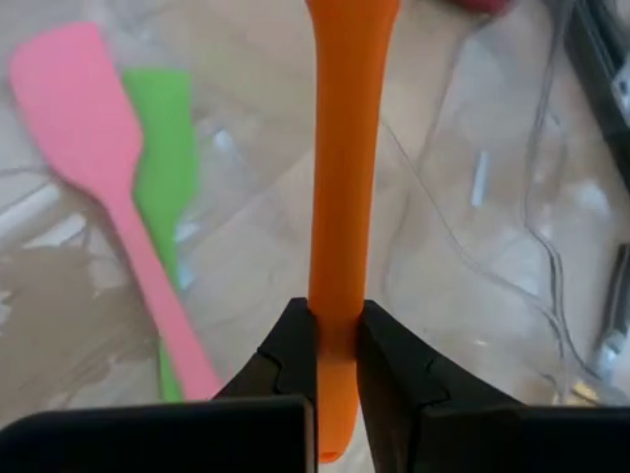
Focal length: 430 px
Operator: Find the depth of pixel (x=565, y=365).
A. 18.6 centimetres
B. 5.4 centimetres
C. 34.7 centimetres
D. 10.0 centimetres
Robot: C. 34.7 centimetres
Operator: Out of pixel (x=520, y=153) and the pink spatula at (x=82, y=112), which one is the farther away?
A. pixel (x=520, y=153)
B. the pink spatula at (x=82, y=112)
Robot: A. pixel (x=520, y=153)
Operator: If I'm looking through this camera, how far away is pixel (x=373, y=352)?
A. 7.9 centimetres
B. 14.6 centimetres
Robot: A. 7.9 centimetres
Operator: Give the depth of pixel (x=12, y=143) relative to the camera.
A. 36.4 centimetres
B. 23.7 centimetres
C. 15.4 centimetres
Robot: C. 15.4 centimetres
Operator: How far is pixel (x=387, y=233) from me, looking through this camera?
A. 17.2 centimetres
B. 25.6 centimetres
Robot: B. 25.6 centimetres
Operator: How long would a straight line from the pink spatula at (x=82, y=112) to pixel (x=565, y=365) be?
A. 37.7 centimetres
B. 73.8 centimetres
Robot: A. 37.7 centimetres
